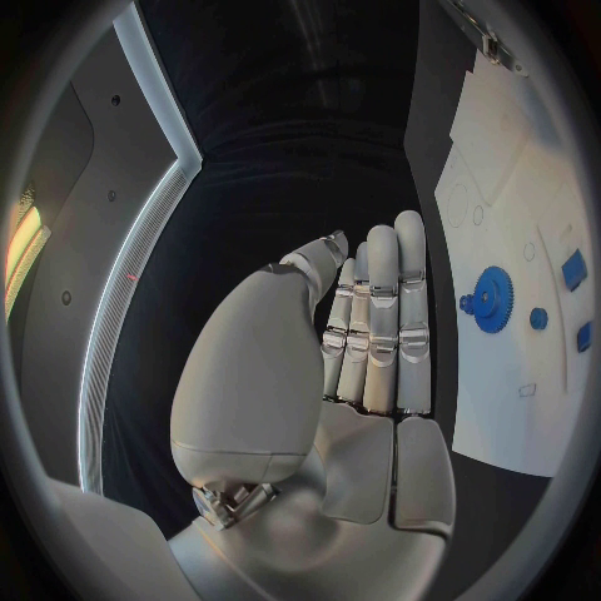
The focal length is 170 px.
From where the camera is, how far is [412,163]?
0.394 m

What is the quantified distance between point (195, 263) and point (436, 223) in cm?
104.5

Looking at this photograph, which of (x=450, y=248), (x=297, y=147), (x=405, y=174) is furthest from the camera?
(x=297, y=147)

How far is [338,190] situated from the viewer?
2.651 feet

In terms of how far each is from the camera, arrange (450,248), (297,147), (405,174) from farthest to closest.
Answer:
1. (297,147)
2. (405,174)
3. (450,248)

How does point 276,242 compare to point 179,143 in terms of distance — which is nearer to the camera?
point 276,242

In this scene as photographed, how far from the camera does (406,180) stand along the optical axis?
0.754m

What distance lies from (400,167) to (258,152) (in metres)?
0.999

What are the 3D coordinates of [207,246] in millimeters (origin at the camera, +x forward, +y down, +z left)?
(862, -254, 542)

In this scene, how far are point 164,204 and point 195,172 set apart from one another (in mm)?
422

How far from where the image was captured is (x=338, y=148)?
0.908 m

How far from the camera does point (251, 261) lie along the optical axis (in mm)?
761

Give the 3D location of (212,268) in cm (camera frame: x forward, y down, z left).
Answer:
(79.8, -13.6, 46.3)

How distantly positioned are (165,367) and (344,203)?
1.134 meters

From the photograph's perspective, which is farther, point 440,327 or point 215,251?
point 215,251

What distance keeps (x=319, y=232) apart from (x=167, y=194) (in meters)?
1.316

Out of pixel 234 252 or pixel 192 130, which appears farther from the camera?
pixel 192 130

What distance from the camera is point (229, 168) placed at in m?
1.105

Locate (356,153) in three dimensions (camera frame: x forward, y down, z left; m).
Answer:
(0.872, -0.740, -0.340)

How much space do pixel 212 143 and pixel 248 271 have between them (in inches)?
51.97

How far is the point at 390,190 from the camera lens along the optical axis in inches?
29.66

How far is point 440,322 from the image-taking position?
9.72 inches

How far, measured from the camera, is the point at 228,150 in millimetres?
1206
